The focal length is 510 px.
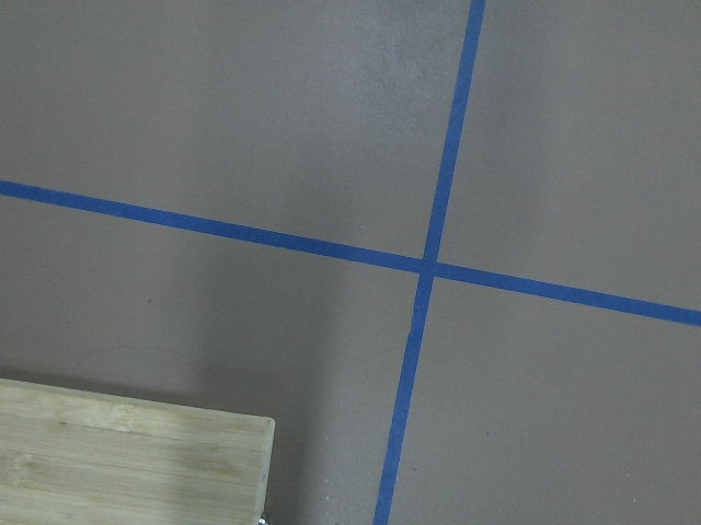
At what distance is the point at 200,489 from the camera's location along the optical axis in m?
0.333

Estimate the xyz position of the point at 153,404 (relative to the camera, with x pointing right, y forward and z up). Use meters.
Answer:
(-0.132, 0.339, -0.097)

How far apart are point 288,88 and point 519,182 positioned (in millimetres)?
178

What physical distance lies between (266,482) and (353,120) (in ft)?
0.844

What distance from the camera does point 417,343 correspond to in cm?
35.5

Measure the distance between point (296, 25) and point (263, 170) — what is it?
0.355ft

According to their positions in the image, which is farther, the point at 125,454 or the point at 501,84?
the point at 501,84

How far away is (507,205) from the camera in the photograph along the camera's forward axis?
0.358 metres

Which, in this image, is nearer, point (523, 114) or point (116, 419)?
point (116, 419)

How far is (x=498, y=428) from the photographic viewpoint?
351mm

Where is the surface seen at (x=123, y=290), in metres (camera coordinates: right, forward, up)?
(-0.162, 0.359, -0.021)

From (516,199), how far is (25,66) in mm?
369

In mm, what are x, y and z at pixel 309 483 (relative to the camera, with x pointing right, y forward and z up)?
(-29, 351, -155)

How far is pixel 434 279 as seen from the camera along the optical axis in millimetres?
357

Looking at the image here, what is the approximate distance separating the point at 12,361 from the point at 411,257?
11.50 inches

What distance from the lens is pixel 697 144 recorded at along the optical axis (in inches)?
14.10

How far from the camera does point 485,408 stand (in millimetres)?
352

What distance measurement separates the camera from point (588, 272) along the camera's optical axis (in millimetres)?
355

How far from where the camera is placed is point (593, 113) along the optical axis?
0.360 meters

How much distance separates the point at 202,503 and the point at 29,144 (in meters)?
0.281

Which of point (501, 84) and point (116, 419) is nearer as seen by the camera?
point (116, 419)
